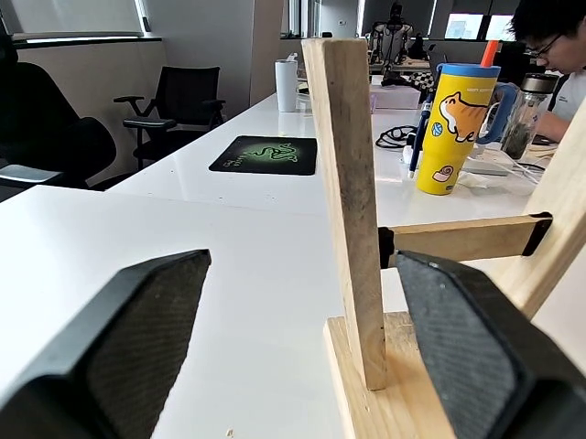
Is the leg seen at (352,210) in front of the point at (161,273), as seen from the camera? No.
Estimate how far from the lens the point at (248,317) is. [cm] 29.3 cm.
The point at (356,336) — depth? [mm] Estimated at 165 mm.
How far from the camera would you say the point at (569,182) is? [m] 0.152 m from the camera.
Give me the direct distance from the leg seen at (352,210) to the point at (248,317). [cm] I get 21.2 cm.
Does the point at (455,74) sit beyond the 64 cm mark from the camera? No.
